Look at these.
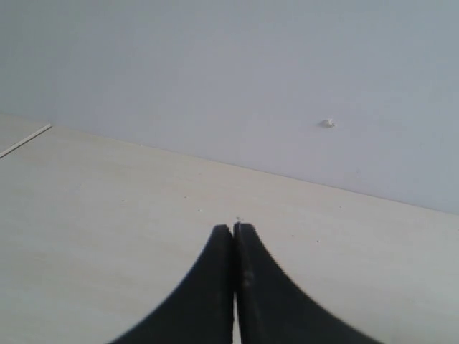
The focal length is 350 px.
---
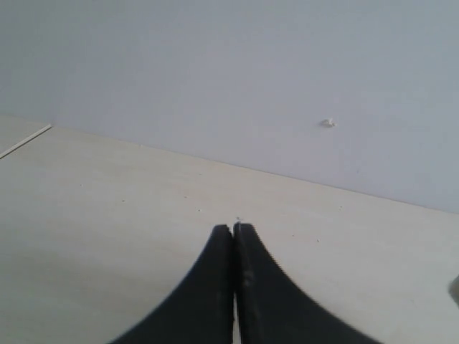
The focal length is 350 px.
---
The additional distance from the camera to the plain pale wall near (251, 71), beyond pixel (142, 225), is 13.6 cm.
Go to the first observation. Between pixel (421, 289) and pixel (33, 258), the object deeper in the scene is pixel (421, 289).
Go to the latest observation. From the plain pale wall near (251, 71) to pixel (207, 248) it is 53.8 cm.
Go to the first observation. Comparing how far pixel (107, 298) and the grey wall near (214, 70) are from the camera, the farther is the grey wall near (214, 70).
